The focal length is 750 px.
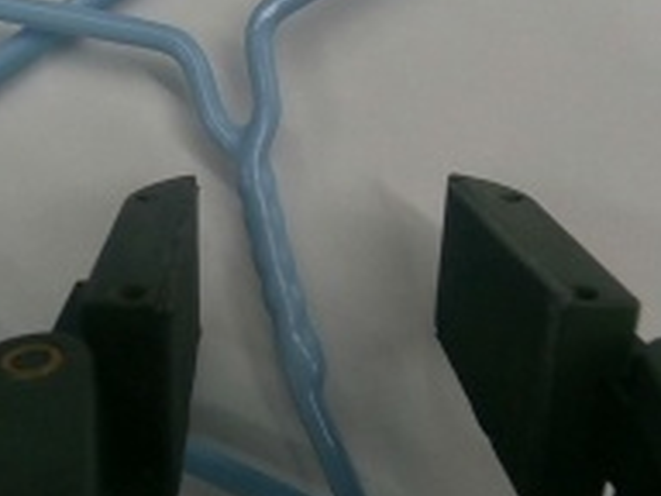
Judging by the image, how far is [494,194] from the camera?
0.302 ft

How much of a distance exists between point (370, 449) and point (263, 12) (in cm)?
7.0

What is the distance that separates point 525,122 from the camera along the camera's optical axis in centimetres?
12.3

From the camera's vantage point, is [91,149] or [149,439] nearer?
[149,439]

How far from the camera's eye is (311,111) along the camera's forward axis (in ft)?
0.39

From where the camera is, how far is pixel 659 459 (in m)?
0.07

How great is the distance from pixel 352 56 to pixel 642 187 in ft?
0.17

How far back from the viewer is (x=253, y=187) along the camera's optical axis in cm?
11.7

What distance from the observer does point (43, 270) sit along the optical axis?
11.3 cm

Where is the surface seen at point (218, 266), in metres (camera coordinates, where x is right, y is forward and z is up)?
(-0.018, 0.116, -0.003)

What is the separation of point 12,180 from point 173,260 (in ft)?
0.17

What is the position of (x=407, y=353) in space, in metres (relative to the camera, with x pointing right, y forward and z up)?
(0.011, 0.117, -0.016)

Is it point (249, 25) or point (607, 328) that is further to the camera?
point (249, 25)

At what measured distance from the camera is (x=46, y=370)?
2.52 inches

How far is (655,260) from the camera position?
12.3 centimetres

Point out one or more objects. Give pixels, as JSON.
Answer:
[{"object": "blue wire hanger", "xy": [284, 260]}]
